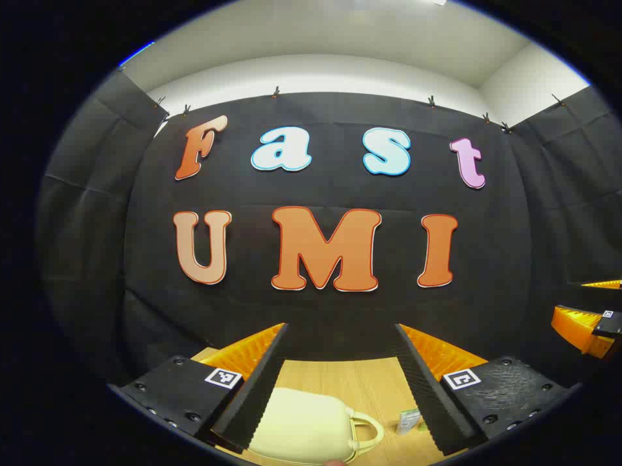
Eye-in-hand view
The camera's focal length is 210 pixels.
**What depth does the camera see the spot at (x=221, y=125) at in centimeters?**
79.0 cm

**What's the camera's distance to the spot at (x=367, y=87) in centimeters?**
76.5 cm

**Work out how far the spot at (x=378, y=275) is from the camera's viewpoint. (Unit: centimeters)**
70.5 cm

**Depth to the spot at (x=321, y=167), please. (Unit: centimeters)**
73.7 cm

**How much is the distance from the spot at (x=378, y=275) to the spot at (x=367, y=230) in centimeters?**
19.2 cm

